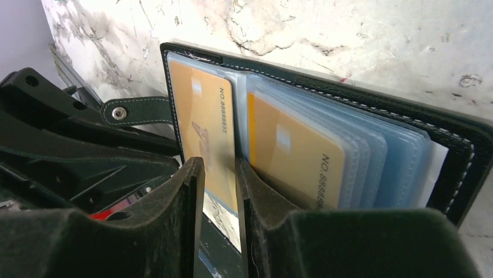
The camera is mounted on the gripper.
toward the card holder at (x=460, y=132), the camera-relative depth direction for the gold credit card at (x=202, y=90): closer
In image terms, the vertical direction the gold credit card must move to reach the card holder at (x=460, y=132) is down.
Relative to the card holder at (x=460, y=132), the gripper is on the left.
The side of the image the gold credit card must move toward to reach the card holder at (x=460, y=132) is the right.
